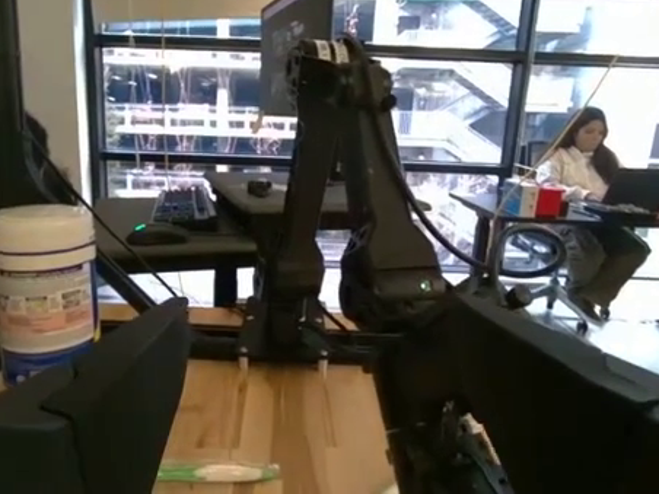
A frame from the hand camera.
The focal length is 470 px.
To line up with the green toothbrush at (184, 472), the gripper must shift left.
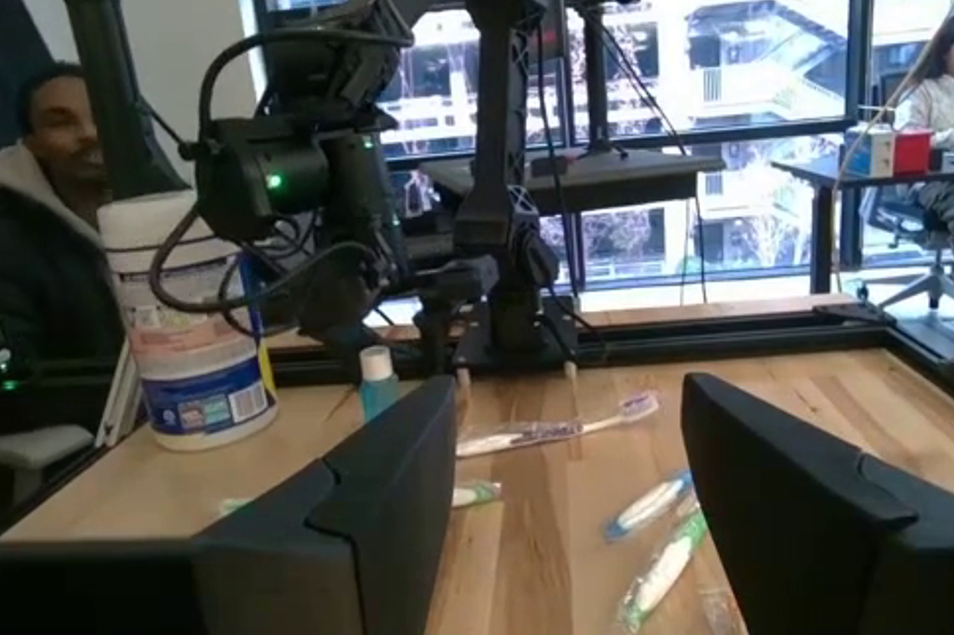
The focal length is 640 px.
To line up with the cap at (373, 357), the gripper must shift left.
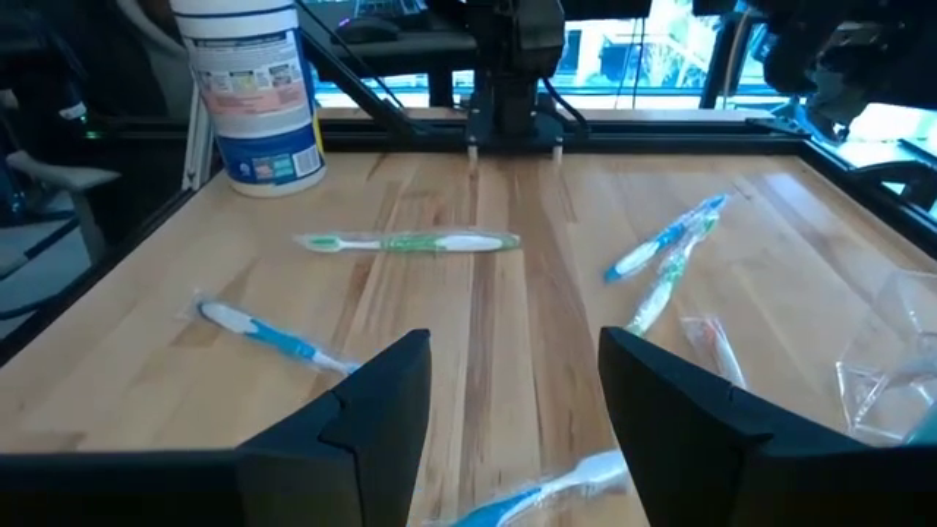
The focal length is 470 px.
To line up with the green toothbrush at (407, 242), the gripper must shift left.
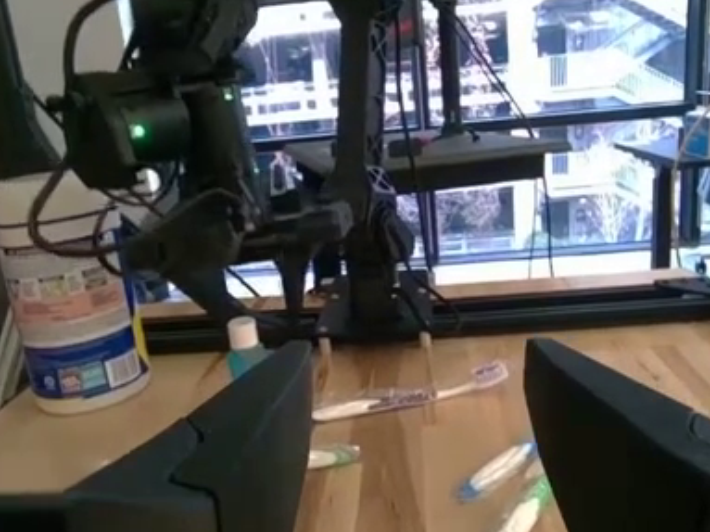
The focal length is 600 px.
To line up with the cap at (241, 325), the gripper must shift left.
